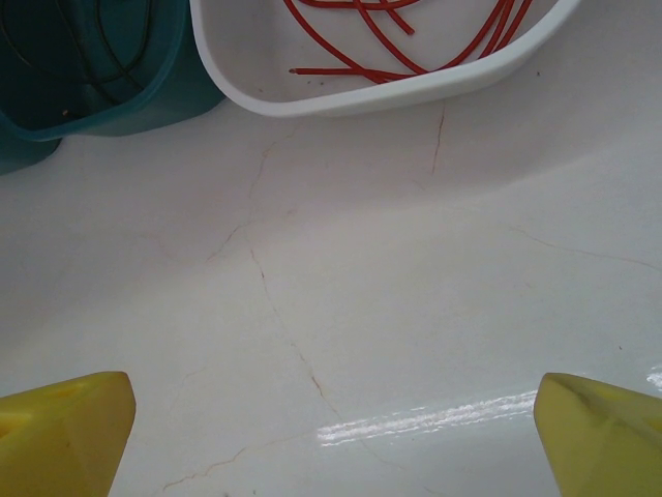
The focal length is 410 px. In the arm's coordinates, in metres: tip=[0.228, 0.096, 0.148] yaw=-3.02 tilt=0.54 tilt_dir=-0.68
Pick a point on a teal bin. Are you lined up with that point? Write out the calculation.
Teal bin: pixel (109, 67)
Spot straight below the gripper: (431, 291)
Gap right in the picture ~ -0.229 m
Gap up in the picture ~ 0.144 m
Picture right, in the arm's axes = (cos(yaw), sin(yaw)) = (cos(-3.02), sin(-3.02)) = (-0.993, -0.121)
Picture up, in the arm's axes = (-sin(yaw), cos(yaw)) = (0.121, -0.993)
Move = gap right * picture right + gap up * picture up = -0.229 * (-0.993, -0.121) + 0.144 * (0.121, -0.993) = (0.245, -0.115) m
Target = tip + move = (0.228, 0.096) + (0.245, -0.115) = (0.473, -0.019) m
Distance to move = sqrt(0.245**2 + (-0.115)**2) = 0.271 m
Lined up (within 0.02 m)? 0.271 >= 0.02, so no
